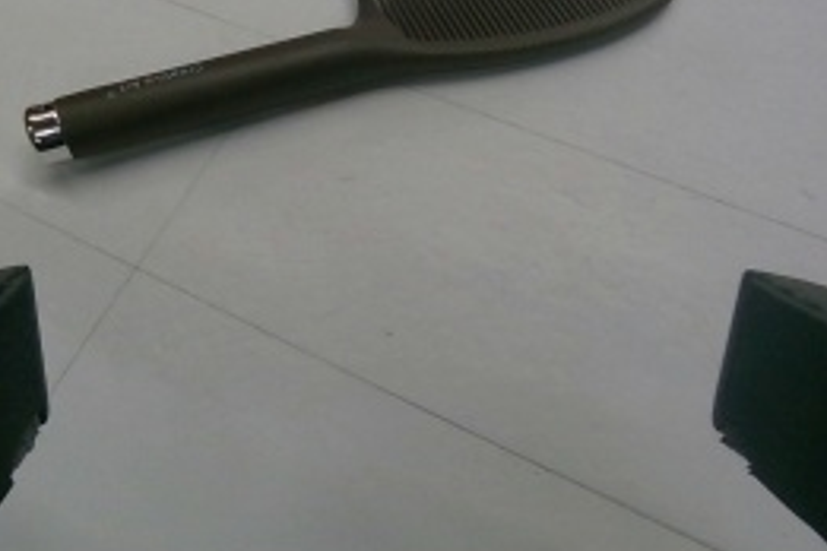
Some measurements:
| longest extent of the dark handle | 3.9 inches |
| width of the dark handle in scene | 0.8 inches |
| the dark handle range from camera | 8.1 inches |
